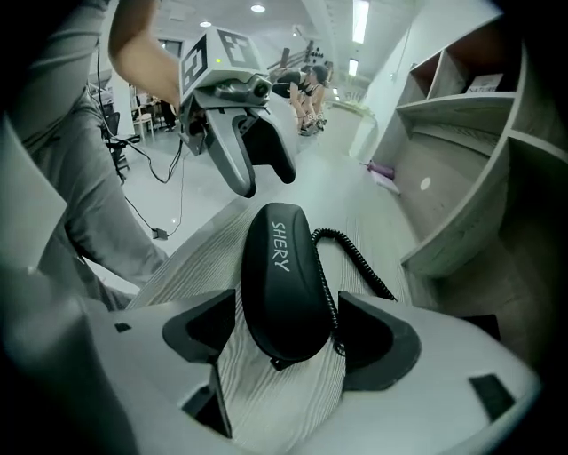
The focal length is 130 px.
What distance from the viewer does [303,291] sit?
3.89 inches

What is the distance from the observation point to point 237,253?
6.17 inches

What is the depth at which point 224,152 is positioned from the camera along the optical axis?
0.094 m

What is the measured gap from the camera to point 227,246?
0.160 m

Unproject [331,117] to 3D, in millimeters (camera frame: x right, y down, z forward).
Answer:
(396, -916, 900)

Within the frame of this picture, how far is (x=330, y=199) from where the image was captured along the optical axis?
0.290 meters

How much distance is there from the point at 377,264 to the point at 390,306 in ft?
0.494

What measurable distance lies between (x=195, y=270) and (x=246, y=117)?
7.18 inches

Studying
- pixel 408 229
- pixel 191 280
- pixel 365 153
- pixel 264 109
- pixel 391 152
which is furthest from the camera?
pixel 365 153

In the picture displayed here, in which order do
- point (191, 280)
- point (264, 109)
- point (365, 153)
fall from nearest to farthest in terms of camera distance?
point (191, 280)
point (264, 109)
point (365, 153)

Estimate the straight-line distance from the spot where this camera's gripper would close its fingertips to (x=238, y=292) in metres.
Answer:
0.046

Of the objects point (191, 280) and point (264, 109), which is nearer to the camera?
point (191, 280)

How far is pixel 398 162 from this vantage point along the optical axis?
0.506m

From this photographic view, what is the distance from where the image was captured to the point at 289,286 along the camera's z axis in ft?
0.329

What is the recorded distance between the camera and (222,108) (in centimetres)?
10.2

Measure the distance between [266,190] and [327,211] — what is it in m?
0.127

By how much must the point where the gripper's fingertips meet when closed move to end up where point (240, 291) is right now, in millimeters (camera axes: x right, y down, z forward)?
(-38, 12, 21)

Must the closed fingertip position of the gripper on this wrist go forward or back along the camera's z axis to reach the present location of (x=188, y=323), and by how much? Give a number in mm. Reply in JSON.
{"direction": "back", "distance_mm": 56}

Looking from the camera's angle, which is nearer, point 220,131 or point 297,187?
point 220,131

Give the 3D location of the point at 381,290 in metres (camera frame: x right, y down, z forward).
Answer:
(0.129, 0.083, 0.146)

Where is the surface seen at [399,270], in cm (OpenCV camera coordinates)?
(20.2, 7.5, 18.5)

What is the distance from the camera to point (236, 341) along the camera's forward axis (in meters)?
0.094

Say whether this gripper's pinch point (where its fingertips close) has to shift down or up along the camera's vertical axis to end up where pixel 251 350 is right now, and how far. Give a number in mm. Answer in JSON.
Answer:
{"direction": "down", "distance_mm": 55}

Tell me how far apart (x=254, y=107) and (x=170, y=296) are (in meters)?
0.236

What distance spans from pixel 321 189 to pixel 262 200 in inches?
6.20

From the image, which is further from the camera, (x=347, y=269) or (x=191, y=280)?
(x=347, y=269)

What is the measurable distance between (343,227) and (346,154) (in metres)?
1.220
